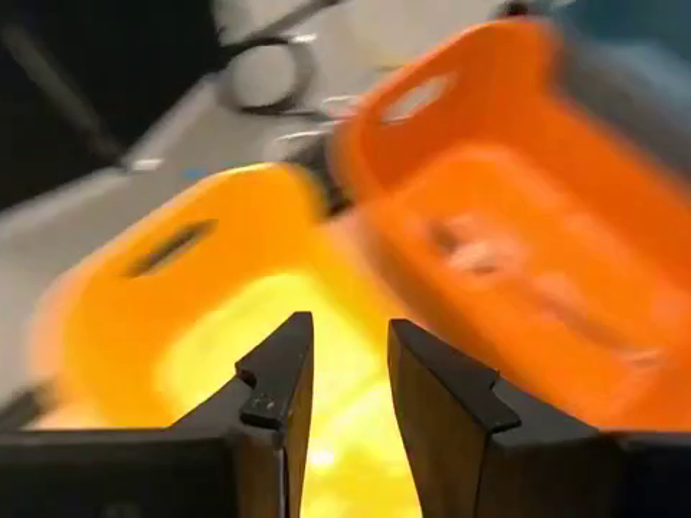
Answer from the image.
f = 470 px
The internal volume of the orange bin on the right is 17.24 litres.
Query: Work out how far the yellow bin at (212, 289) is from the spot at pixel (562, 137). Reply in plain English.
Result: I get 11.9 inches.
Query: From the camera, how far is the yellow bin at (212, 289)? Reply in plain English.
Result: 13.9 inches from the camera.
Query: I'm trying to figure out if the spot at pixel (562, 137) or the spot at pixel (146, 94) is closer to the camera. Which? Reply in plain English.
Result: That's the spot at pixel (562, 137).
Query: What distance separates the spot at pixel (140, 124) from the camera? Reply in plain English.
Result: The depth is 56.2 inches.
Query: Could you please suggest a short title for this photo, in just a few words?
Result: Gripper above two bright bins
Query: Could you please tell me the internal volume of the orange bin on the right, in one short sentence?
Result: The orange bin's internal volume is 17.24 litres.
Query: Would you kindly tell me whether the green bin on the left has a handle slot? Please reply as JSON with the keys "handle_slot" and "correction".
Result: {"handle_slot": true, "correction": "The bin on the left is yellow, not green."}
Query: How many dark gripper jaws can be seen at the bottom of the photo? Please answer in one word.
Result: Two
